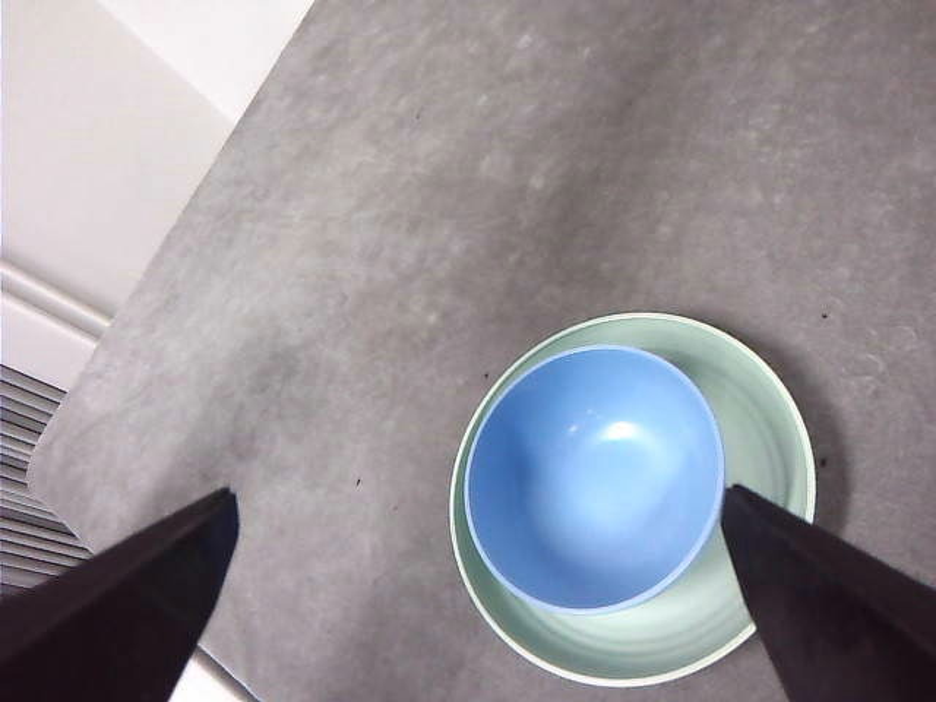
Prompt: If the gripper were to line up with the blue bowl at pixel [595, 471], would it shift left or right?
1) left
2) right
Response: 2

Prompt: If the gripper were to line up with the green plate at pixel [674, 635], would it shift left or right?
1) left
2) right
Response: 2

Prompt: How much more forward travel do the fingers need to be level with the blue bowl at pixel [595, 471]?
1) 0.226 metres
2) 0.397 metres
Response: 1

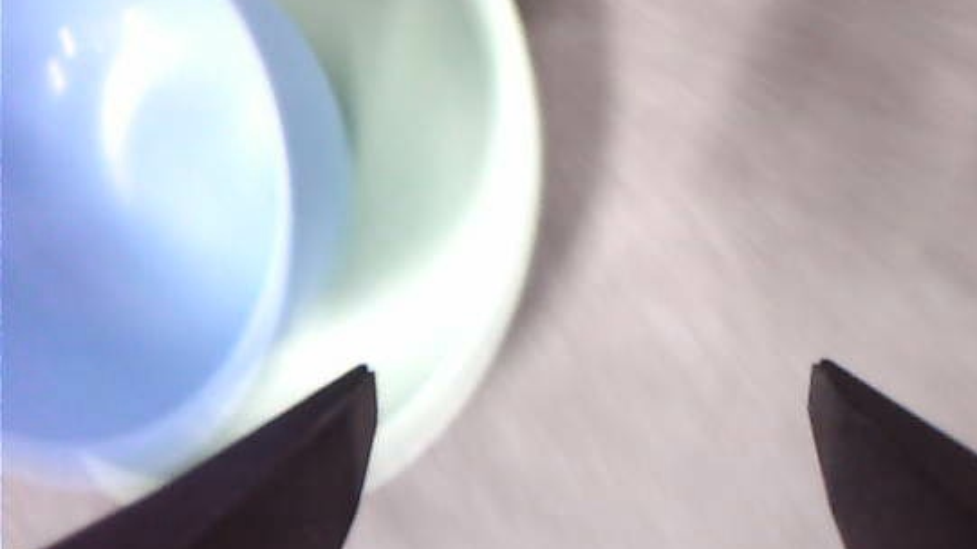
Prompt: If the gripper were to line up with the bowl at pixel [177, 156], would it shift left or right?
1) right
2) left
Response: 2

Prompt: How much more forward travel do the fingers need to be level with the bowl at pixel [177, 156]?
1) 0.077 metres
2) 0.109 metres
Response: 2

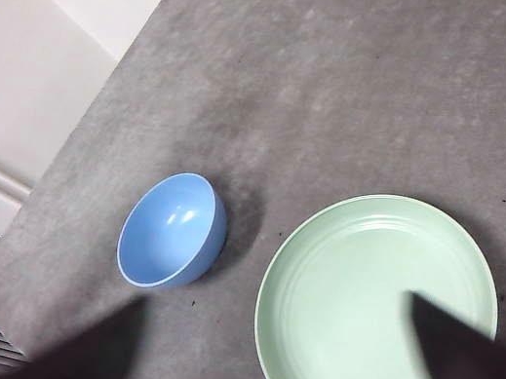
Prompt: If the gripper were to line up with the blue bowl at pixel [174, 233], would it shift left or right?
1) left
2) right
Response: 1

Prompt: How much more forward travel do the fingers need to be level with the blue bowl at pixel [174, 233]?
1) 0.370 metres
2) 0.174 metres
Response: 1

